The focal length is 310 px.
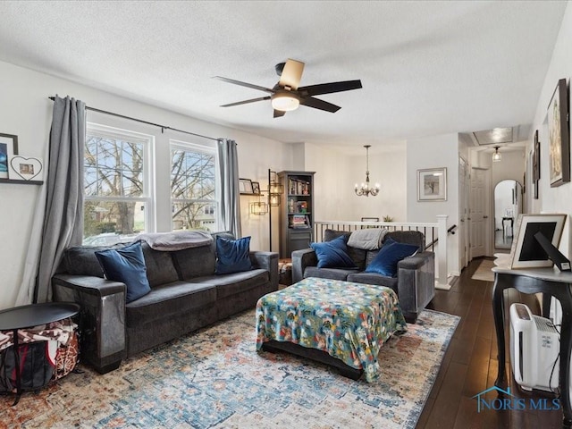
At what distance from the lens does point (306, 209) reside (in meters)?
5.82

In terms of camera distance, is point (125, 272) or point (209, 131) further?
point (209, 131)

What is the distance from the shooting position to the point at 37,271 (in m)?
2.73

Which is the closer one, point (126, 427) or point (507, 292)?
point (126, 427)

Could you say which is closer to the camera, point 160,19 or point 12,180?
point 160,19

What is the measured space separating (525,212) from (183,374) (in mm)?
7640

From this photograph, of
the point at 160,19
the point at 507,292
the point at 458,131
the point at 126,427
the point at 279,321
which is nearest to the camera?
the point at 126,427

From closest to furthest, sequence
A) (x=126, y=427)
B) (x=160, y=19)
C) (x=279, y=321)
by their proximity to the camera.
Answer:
1. (x=126, y=427)
2. (x=160, y=19)
3. (x=279, y=321)

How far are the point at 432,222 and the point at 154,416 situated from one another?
522 cm

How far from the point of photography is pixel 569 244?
194 cm

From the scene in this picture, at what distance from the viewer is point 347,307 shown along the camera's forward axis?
2270 millimetres

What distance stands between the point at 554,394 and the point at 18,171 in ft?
14.1

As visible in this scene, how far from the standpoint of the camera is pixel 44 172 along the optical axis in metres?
2.84

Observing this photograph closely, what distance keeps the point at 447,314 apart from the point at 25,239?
14.0 ft

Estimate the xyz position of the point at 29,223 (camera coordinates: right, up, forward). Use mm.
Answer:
(-2292, -84, 2773)

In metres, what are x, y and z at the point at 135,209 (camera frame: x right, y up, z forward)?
(-1.82, 0.06, 3.75)

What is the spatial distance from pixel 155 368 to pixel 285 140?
4401 mm

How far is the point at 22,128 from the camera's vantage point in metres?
2.74

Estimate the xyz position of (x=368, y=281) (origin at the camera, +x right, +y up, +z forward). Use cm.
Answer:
(90, -74, 339)

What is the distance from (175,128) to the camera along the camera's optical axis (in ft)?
13.5

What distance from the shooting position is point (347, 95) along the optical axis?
3492 millimetres

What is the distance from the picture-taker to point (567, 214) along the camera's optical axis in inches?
81.3

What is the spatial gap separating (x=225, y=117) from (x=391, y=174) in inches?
177
